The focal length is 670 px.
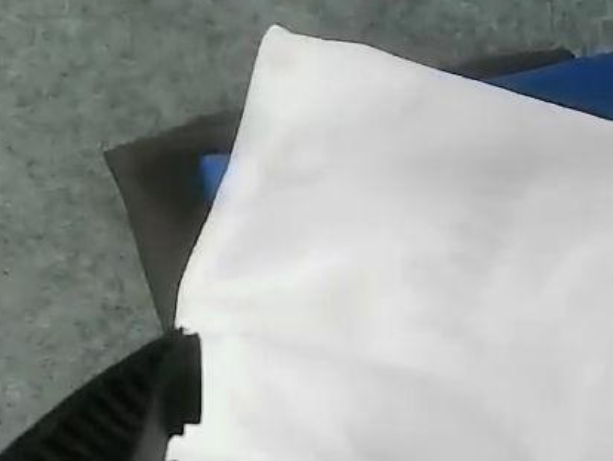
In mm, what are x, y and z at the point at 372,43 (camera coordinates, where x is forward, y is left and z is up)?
(268, -25, 72)

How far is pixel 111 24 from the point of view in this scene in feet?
0.84

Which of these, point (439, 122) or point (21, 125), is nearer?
point (439, 122)

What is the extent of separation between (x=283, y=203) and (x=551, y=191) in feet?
0.27

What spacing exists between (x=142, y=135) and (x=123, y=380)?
0.16 metres

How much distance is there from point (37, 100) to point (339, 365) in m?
0.15

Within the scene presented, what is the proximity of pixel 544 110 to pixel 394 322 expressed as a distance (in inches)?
3.11

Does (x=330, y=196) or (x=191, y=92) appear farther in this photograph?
(x=191, y=92)

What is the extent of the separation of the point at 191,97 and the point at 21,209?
3.10 inches

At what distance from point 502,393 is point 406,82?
0.10 meters

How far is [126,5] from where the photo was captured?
257mm

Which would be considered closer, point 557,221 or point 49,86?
point 557,221

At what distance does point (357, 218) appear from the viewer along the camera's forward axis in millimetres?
214

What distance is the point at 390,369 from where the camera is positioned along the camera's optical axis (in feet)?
0.68

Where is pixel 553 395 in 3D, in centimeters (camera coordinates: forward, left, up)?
(21.1, -7.4, -5.0)

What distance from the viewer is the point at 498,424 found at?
20.8 centimetres

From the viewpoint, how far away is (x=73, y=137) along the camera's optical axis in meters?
0.25

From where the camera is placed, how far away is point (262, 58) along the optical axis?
0.22 meters

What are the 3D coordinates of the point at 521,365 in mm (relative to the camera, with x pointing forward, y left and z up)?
(212, -66, -41)

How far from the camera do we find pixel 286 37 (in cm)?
22.0

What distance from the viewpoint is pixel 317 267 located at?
0.21 meters
